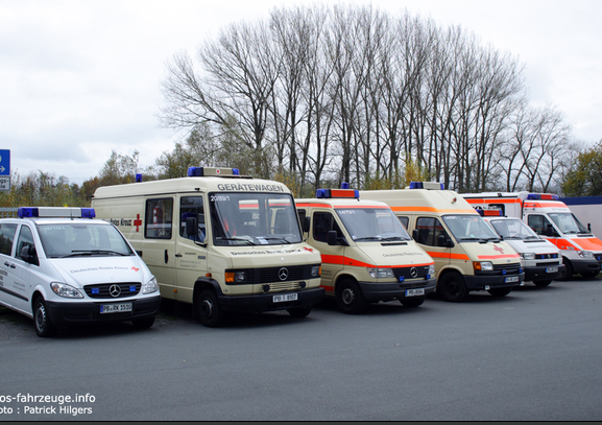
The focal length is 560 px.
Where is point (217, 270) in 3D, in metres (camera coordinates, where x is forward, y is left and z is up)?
(9.77, 1.47, -1.03)

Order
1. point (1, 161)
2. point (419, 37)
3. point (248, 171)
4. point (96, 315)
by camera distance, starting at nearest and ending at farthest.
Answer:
point (96, 315)
point (1, 161)
point (248, 171)
point (419, 37)

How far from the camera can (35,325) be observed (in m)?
8.87

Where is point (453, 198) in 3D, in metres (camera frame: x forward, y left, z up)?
(14.90, -4.06, 0.36)

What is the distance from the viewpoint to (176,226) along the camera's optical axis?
10.9 metres

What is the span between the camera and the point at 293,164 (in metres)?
41.7

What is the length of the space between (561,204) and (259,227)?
13.6 m

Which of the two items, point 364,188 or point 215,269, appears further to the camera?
point 364,188

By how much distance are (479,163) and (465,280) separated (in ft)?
130

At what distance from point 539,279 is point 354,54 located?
88.5ft

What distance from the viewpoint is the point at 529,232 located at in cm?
1732

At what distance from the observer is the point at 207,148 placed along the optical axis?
36.2m

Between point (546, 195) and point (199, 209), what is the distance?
14298 millimetres

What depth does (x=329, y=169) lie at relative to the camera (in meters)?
43.3

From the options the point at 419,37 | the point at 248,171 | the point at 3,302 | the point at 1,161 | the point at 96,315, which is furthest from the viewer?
the point at 419,37

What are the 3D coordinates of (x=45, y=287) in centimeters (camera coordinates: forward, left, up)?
(858, 398, -117)

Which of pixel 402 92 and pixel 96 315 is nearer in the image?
pixel 96 315

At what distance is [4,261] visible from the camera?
10.1 m

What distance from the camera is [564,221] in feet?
63.7

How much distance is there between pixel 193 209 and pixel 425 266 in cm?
508

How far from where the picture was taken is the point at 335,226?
12.4 metres

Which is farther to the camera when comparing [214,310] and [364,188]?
[364,188]

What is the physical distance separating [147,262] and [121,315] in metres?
2.95
